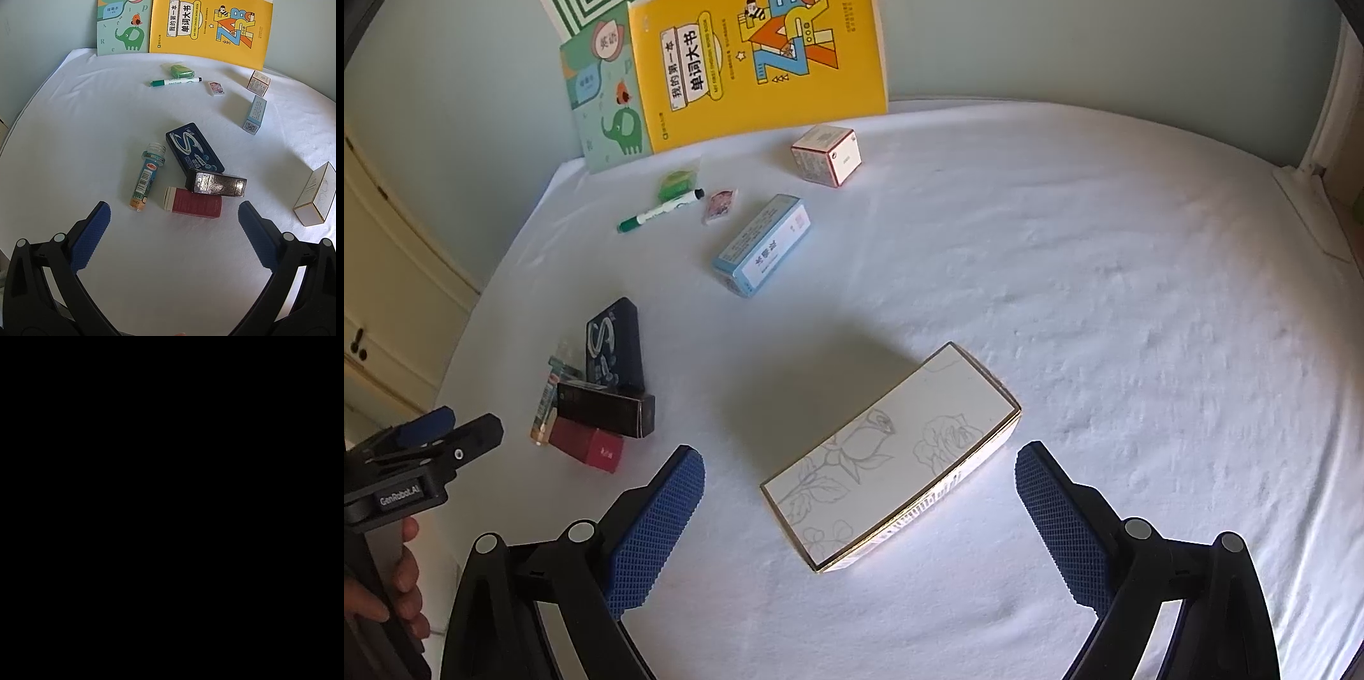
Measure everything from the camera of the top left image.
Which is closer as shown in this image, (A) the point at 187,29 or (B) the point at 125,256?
(B) the point at 125,256

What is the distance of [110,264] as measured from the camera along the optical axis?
18.2cm

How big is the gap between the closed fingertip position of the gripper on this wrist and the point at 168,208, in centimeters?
5.8

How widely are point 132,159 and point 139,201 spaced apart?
7.2 centimetres

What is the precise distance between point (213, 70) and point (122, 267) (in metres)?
0.45

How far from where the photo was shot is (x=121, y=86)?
1.028 ft

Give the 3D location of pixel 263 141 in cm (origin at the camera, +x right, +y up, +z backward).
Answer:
(17.5, 4.9, -25.5)

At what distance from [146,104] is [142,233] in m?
0.23

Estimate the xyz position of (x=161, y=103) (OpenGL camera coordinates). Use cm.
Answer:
(-1.4, 12.2, -28.8)

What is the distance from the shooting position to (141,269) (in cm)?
18.1

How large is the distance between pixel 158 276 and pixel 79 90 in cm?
41.5

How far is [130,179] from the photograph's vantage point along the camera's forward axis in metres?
0.23

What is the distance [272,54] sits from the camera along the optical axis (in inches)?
13.15

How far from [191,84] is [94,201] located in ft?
0.97

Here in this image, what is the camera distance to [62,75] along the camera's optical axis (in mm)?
359

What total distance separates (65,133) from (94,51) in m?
0.36

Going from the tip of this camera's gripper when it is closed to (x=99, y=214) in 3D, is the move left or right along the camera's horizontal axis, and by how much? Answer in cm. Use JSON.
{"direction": "left", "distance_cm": 5.1}

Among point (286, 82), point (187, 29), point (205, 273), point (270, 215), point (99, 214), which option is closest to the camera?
point (99, 214)

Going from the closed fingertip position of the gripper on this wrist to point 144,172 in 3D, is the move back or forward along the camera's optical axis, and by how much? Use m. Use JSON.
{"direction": "forward", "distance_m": 0.081}

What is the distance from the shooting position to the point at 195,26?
0.29 metres

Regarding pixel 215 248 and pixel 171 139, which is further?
pixel 171 139

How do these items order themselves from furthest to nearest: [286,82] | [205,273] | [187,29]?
[286,82] > [187,29] > [205,273]

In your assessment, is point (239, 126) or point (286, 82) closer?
point (239, 126)

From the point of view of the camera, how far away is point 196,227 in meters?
0.20

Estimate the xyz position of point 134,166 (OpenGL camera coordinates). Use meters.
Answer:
(-0.050, 0.002, -0.239)

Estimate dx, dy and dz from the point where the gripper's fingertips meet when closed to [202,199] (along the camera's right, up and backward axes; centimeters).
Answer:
(3.5, -0.7, -5.8)

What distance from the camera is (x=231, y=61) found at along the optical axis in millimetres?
344
